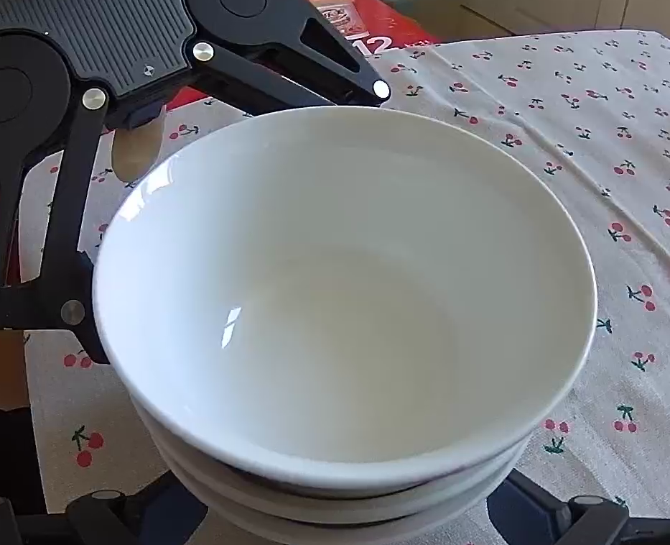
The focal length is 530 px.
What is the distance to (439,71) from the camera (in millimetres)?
363

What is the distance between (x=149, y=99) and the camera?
0.520 ft

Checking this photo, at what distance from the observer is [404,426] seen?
122 mm

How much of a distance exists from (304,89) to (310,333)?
0.090m

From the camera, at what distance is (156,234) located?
0.119m

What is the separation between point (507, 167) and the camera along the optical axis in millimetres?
129

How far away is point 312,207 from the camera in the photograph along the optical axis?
0.145 metres

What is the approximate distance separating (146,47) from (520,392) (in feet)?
0.483

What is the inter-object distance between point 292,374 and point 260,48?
0.373 feet

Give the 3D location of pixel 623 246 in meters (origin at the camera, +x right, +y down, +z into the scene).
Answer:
(0.146, -0.017, 0.245)

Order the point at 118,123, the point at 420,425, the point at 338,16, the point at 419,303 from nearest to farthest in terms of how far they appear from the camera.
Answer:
the point at 420,425
the point at 419,303
the point at 118,123
the point at 338,16

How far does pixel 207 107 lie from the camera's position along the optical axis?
337mm

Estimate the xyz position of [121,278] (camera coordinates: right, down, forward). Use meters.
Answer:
(-0.044, 0.000, 0.104)

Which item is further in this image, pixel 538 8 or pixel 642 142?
pixel 538 8

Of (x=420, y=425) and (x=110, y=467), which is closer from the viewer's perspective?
(x=420, y=425)

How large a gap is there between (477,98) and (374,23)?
20.8 centimetres

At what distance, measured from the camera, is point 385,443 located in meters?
0.119

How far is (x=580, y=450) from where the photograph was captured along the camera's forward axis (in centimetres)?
17.4

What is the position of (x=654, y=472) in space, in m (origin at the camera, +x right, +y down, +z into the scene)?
(0.122, 0.072, 0.167)

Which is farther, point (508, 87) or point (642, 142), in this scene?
point (508, 87)

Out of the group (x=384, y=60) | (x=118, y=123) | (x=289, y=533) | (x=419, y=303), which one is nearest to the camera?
(x=289, y=533)

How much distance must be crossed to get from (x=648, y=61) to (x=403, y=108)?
10.71 inches

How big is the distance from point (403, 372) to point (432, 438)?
2.0 cm
